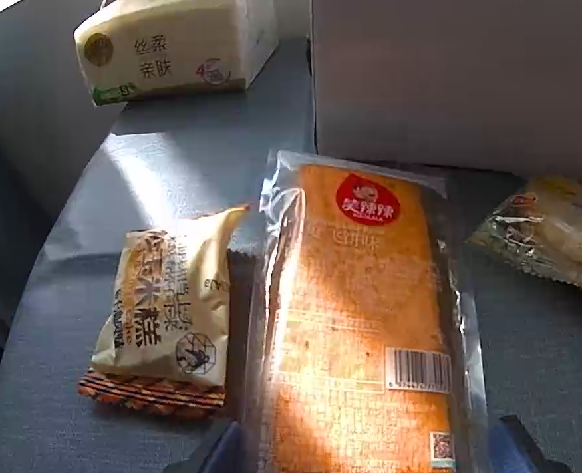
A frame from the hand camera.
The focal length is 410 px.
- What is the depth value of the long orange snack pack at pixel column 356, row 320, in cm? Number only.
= 12.2
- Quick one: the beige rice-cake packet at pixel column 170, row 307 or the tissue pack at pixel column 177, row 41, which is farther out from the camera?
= tissue pack
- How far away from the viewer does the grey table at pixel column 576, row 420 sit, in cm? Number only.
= 10.4
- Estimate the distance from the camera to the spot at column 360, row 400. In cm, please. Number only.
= 10.5
